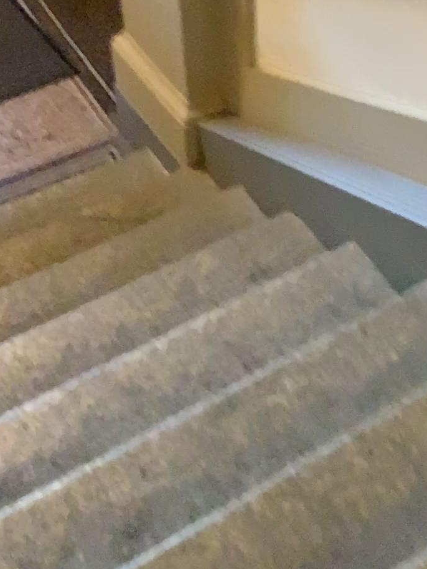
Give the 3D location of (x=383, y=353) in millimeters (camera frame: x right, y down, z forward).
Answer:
(412, 168, 2391)

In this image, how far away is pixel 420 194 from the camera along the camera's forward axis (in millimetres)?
2514

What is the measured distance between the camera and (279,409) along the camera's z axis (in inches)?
89.5

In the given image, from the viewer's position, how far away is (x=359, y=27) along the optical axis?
261 cm

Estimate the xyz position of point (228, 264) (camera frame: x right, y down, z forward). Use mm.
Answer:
(46, -60, 2974)

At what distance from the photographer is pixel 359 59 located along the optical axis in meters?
2.67

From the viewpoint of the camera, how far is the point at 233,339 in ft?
8.55

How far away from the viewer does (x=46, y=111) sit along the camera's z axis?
4.37 meters

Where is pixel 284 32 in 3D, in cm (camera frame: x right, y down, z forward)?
(22, -79, 300)

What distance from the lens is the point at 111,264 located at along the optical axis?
10.6 feet

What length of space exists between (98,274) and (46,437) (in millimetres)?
853

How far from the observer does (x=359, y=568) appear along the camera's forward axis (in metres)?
1.77

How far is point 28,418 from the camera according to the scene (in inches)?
99.1
